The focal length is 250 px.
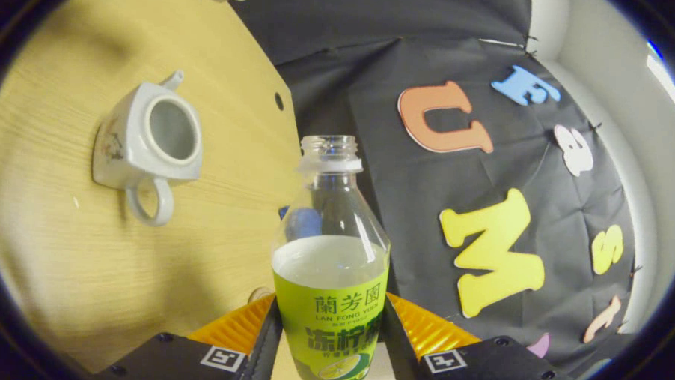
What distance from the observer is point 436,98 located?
75.8 cm

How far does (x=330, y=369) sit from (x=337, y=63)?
1024 mm

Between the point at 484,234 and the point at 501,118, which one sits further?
the point at 501,118

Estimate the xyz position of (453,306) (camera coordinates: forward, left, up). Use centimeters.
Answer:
(52.2, -31.2, -35.2)

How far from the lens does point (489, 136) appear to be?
2.261 feet

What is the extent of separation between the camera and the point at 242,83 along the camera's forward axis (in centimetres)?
44.7

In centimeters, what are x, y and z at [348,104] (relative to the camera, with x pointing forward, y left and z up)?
(77.2, -3.7, 32.8)

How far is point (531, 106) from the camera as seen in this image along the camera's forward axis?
0.729m

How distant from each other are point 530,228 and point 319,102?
0.862m

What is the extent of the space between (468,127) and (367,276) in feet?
2.628

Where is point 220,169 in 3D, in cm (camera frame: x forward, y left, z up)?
(30.2, 16.0, 3.3)

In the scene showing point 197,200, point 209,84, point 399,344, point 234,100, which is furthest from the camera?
point 234,100

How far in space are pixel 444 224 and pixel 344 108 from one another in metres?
0.521

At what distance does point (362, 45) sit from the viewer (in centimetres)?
84.9

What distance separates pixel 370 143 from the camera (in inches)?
27.88

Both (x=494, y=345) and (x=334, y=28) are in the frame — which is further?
(x=334, y=28)

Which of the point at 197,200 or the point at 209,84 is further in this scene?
the point at 209,84

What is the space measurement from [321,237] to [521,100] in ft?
3.707

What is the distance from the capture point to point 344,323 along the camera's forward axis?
0.093 meters

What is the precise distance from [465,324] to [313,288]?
2.164ft

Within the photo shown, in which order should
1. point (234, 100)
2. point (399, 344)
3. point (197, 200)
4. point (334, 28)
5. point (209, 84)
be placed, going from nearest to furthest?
point (399, 344)
point (197, 200)
point (209, 84)
point (234, 100)
point (334, 28)

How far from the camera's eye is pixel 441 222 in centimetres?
60.5

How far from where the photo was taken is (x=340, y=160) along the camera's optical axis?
0.103 metres
